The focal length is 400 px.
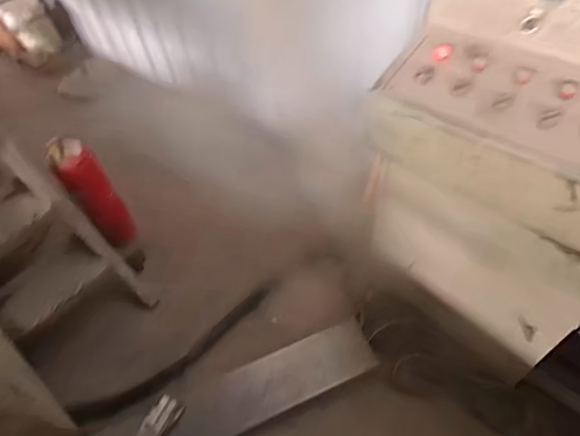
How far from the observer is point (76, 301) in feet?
5.029

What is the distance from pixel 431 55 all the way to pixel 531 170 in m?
0.328

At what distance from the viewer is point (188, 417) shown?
1.316 metres

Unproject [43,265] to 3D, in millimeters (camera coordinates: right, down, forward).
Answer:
(-940, 180, 1569)

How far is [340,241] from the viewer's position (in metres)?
1.572

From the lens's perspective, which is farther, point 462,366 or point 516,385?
point 462,366

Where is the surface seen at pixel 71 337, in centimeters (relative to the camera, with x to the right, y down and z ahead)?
(-84.5, 46.2, 158.6)

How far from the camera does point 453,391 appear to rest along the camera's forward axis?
126.5 centimetres

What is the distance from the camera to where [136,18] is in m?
2.369

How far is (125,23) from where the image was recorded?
2479 mm

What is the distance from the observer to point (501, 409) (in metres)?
1.169

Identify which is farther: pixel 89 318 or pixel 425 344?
pixel 89 318

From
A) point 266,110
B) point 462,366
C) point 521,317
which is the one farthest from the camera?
point 266,110

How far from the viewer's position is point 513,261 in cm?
103.5

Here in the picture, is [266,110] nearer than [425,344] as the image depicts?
No

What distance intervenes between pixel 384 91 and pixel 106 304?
1382 mm

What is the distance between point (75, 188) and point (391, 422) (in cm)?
144.6

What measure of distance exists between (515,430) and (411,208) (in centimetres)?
71.2

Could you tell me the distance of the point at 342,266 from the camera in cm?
154.5

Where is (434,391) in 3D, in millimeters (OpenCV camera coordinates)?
(483, 577, 1299)

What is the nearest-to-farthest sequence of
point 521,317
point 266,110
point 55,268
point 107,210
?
point 521,317
point 55,268
point 107,210
point 266,110

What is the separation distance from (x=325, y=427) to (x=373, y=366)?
0.846ft

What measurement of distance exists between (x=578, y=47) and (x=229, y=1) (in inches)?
65.98
